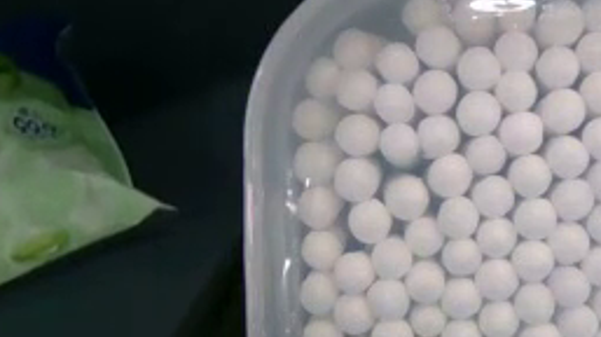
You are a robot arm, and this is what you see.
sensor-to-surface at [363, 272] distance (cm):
11
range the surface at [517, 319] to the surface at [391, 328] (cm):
2
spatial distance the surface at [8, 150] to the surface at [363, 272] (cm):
24
